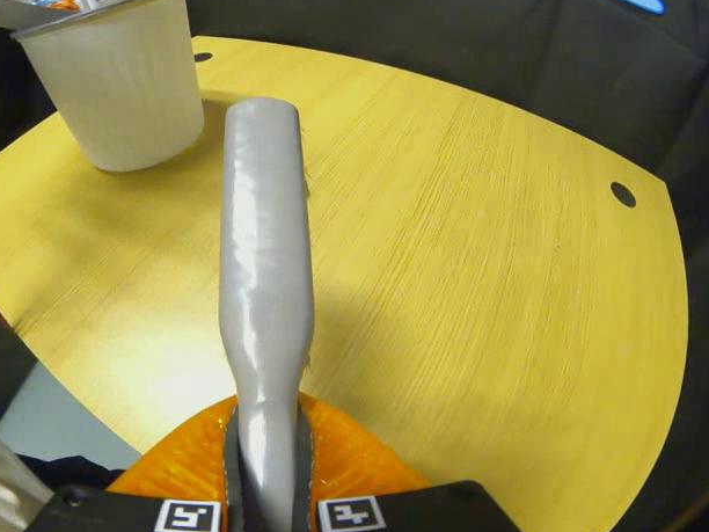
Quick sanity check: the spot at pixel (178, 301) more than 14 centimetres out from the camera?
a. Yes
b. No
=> a
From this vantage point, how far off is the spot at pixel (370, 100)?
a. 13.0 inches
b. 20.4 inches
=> b
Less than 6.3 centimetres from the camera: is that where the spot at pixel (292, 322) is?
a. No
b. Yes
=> a
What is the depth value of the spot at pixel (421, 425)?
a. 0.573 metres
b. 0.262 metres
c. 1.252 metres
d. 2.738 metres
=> b
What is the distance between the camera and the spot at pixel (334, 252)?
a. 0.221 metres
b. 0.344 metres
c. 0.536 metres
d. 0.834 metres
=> b
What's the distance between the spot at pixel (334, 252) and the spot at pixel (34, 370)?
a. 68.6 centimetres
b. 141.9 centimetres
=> b
